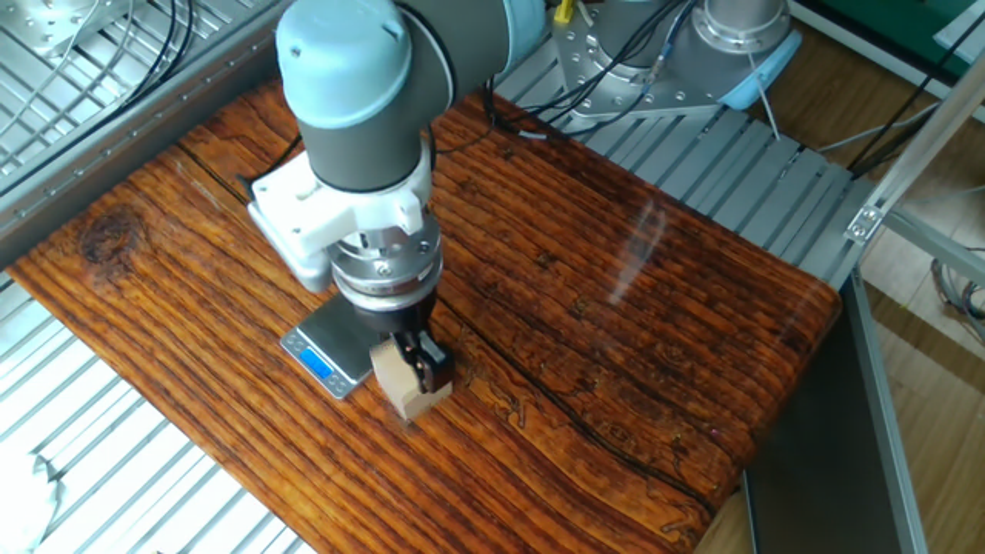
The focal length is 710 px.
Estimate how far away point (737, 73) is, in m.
0.870
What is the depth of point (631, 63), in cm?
98.8
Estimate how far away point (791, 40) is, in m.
0.851
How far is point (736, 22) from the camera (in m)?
0.804
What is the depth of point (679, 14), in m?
0.894
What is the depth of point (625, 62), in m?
0.990
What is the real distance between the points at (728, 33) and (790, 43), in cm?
8.6
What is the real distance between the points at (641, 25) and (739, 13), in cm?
16.2
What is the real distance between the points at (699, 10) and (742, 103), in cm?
13.0
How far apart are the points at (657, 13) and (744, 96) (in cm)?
15.3
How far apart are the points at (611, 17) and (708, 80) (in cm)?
15.9
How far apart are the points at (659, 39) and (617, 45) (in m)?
0.072
